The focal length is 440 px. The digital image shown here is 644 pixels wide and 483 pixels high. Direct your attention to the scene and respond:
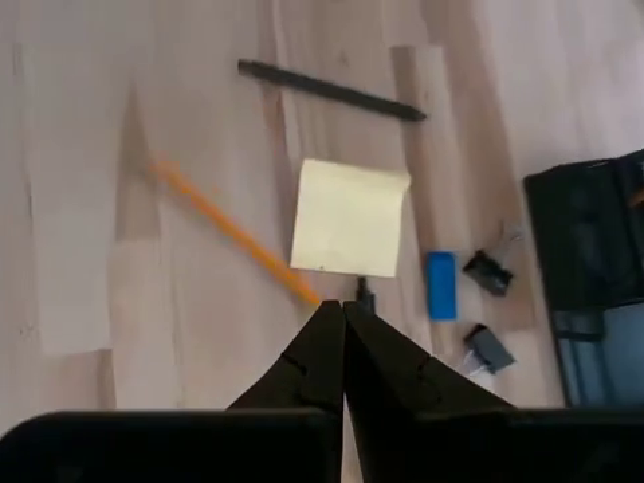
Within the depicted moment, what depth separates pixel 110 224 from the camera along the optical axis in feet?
0.933

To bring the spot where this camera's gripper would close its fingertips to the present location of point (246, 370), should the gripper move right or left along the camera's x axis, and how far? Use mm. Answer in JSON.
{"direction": "left", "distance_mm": 58}

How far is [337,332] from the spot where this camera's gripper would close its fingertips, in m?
0.025

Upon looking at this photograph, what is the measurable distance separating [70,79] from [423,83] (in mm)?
257

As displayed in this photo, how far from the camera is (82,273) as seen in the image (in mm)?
278

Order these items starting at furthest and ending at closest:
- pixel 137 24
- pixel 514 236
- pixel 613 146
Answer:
pixel 613 146 → pixel 514 236 → pixel 137 24

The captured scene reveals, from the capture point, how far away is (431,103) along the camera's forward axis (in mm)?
341

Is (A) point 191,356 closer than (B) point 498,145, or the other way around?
(A) point 191,356

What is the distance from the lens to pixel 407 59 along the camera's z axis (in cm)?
34.2

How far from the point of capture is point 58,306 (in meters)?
0.273

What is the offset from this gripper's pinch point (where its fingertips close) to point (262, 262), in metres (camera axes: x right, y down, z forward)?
(-0.048, -0.004, 0.192)

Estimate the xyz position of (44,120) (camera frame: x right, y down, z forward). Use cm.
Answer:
(-18.6, -8.2, 28.3)

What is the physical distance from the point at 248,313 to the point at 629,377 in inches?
11.72

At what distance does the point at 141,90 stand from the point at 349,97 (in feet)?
0.490

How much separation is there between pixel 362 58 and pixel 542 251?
0.202 m

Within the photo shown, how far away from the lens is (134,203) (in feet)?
0.948

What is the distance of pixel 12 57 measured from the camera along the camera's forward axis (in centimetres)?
28.4

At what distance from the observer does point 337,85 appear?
0.323 metres

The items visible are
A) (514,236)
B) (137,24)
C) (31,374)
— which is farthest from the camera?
(514,236)

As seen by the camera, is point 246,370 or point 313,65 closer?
point 246,370

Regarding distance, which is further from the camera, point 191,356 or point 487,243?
point 487,243

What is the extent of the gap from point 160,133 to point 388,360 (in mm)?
273

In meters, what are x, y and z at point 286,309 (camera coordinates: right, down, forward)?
(-0.025, 0.047, 0.301)

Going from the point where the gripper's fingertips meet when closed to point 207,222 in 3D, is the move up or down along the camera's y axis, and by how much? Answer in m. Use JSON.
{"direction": "up", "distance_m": 0.032}

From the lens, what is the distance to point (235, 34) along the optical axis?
31.6 cm

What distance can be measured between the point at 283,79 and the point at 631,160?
0.265 m

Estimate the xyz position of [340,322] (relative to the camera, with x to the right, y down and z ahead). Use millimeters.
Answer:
(4, 17, 90)
